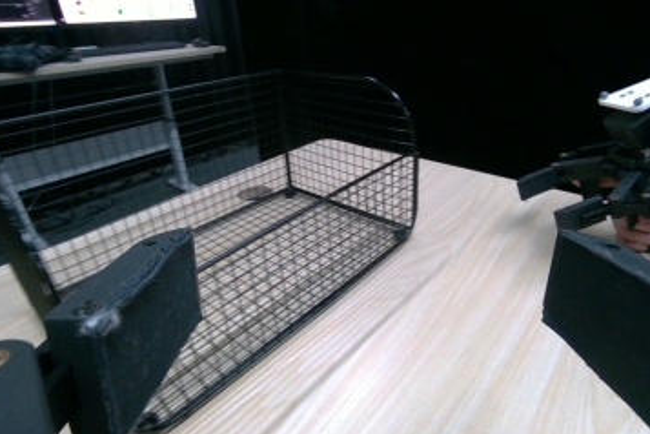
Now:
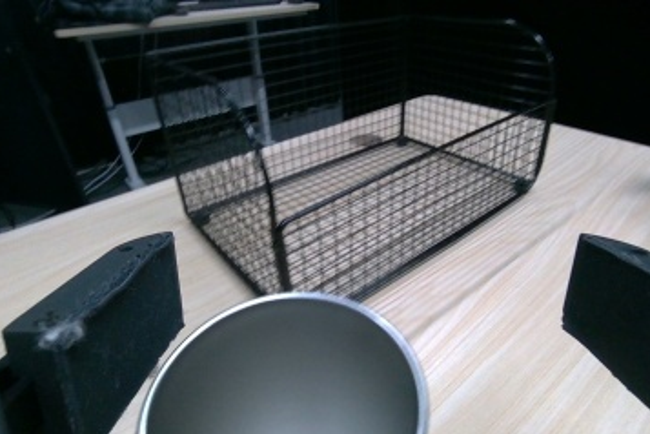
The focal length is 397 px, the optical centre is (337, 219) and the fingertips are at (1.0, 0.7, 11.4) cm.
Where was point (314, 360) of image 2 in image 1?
out of view
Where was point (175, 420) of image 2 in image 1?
out of view
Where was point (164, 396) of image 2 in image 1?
out of view
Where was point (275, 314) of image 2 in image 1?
out of view
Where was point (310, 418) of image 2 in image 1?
out of view
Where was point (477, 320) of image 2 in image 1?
[344, 397]
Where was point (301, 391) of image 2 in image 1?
out of view
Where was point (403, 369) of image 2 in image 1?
out of view
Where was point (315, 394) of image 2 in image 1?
out of view
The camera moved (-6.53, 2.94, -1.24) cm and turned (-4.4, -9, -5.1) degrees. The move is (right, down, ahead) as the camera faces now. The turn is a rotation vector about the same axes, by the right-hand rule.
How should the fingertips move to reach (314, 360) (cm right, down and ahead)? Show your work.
Same point in image 1: out of view, so can't triangulate
Depth by eye ~ 16.1 cm
Right of the camera = (x - centre x) * depth / focal length = (314 - 337) * 16.1 / 397 = -0.9 cm
Down from the camera = (y - centre y) * depth / focal length = (360 - 219) * 16.1 / 397 = 5.7 cm
Offset = (right, down, depth) - fingertips = (-0.9, 5.7, 16.1) - (1.0, 0.7, 11.4) = (-1.9, 5.0, 4.7) cm
Is that point where the fingertips would close? no
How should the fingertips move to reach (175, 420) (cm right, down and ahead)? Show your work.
Same point in image 1: out of view, so can't triangulate
Depth by eye ~ 13.9 cm
Right of the camera = (x - centre x) * depth / focal length = (175 - 337) * 13.9 / 397 = -5.7 cm
Down from the camera = (y - centre y) * depth / focal length = (420 - 219) * 13.9 / 397 = 7.0 cm
Offset = (right, down, depth) - fingertips = (-5.7, 7.0, 13.9) - (1.0, 0.7, 11.4) = (-6.7, 6.3, 2.5) cm
Is that point where the fingertips would close? no
